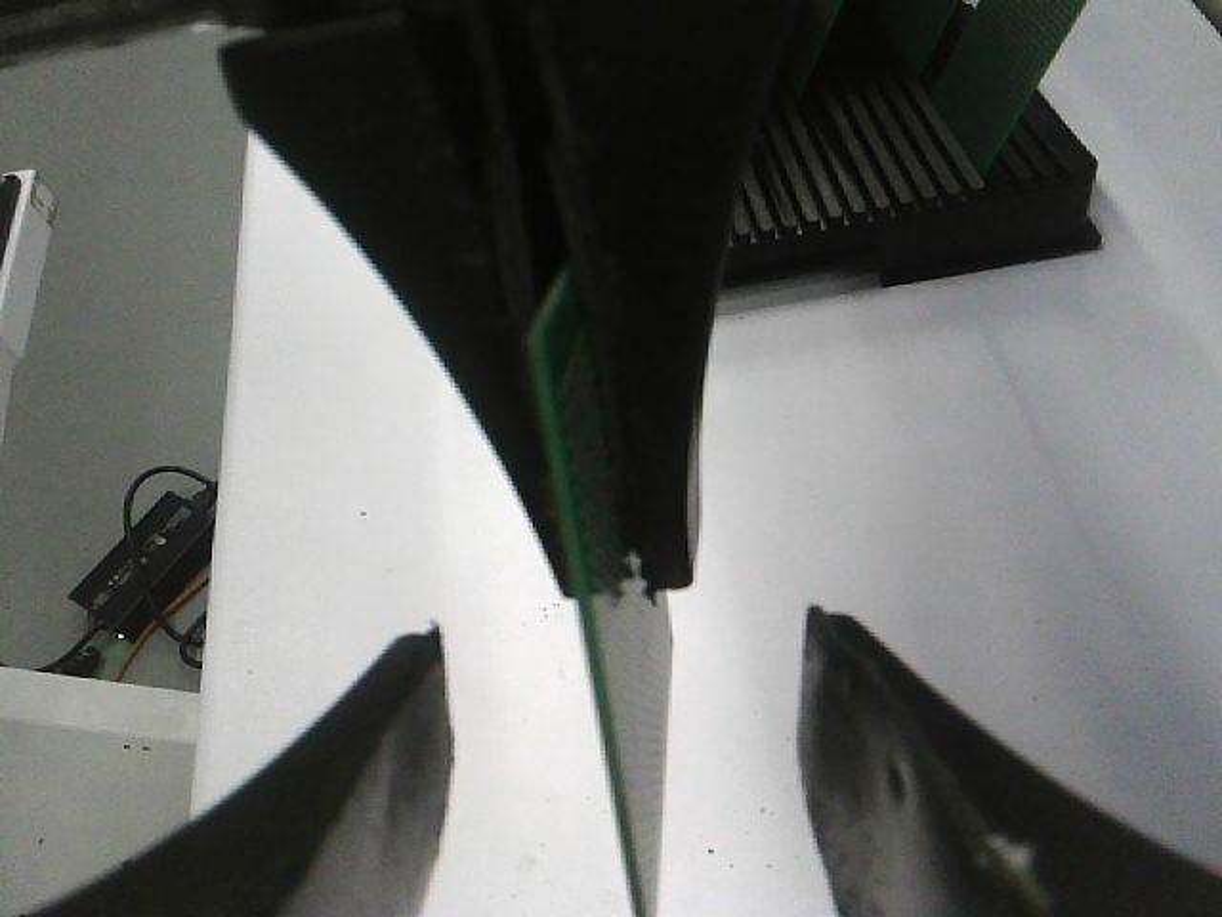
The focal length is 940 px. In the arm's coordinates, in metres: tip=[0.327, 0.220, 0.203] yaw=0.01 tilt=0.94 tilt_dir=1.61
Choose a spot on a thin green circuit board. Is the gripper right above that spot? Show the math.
Thin green circuit board: pixel (625, 625)
Where the gripper would land: (629, 695)
Gap right in the picture ≈ -0.001 m
Gap up in the picture ≈ 0.006 m
Picture right, in the arm's axes = (cos(yaw), sin(yaw)) = (cos(0.01), sin(0.01)) = (1.000, 0.010)
Picture up, in the arm's axes = (-sin(yaw), cos(yaw)) = (-0.010, 1.000)
Move = gap right * picture right + gap up * picture up = -0.001 * (1.000, 0.010) + 0.006 * (-0.010, 1.000) = (-0.001, 0.006) m
Target = tip + move = (0.327, 0.220) + (-0.001, 0.006) = (0.326, 0.226) m
Distance to move = sqrt((-0.001)^2 + 0.006^2) = 0.006 m
Lined up (within 0.02 m)? 0.006 < 0.02, so yes
